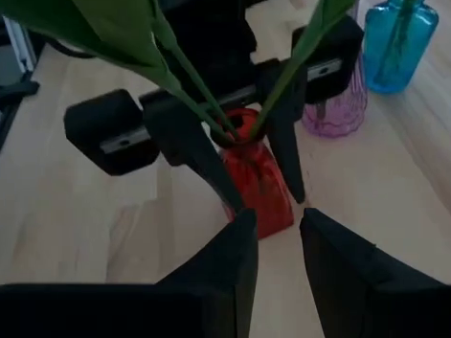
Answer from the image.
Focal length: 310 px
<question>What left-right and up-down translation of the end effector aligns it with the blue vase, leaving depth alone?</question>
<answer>13 centimetres to the right and 8 centimetres up</answer>
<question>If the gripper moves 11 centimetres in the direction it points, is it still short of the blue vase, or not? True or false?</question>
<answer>true</answer>
